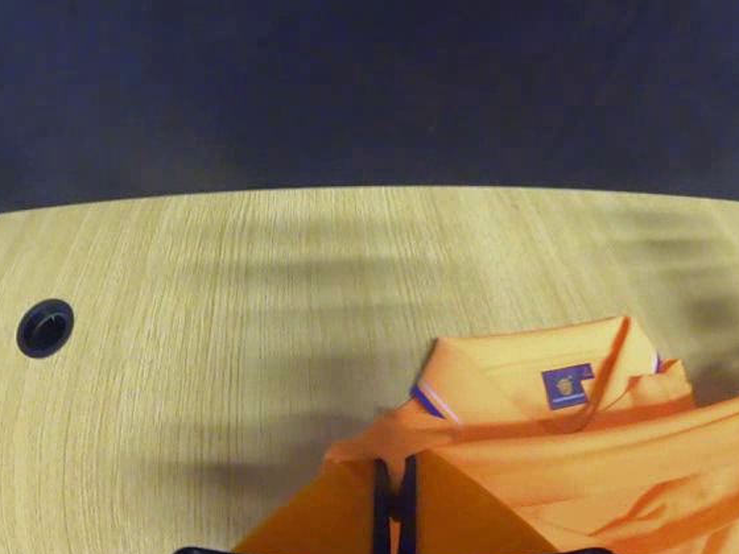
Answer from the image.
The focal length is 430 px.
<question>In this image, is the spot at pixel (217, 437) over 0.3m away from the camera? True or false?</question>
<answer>false</answer>
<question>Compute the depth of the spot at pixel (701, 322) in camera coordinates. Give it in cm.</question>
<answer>about 29.1cm</answer>
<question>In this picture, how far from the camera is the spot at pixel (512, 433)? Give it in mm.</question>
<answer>about 231mm</answer>
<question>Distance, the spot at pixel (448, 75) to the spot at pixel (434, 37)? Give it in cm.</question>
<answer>about 3.7cm</answer>
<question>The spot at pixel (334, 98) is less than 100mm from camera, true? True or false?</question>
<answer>false</answer>
